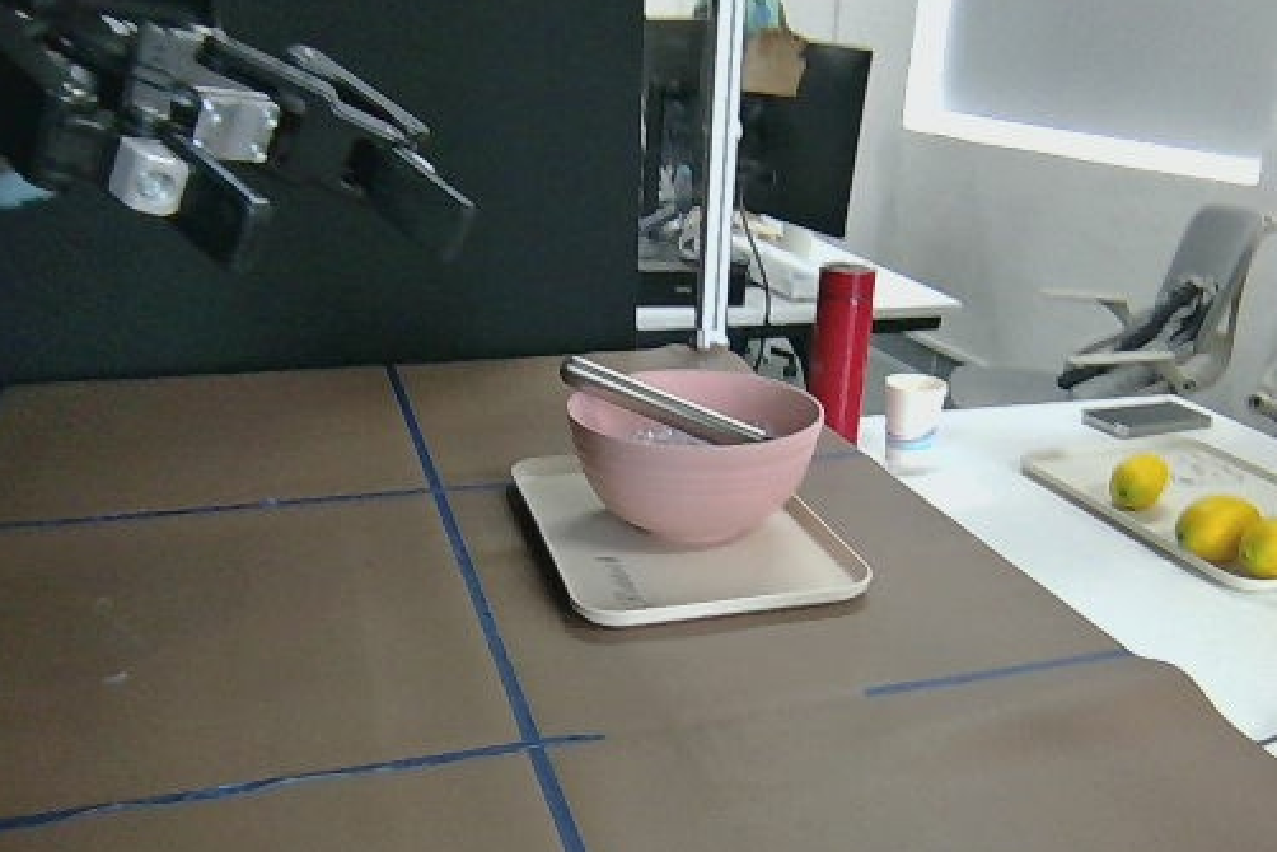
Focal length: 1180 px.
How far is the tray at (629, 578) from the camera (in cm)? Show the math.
Physical size ≈ 25.6 cm
Opposite edges: (537, 531), (862, 592)
Size in pixels = √((862 - 537)² + (592 - 531)²) = 331 px
Depth = focal length · physical size / size in pixels = 1180 · 25.6 / 331 = 91.3 cm
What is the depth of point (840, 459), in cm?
109.8
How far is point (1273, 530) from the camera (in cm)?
109.5
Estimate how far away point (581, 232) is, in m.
1.363
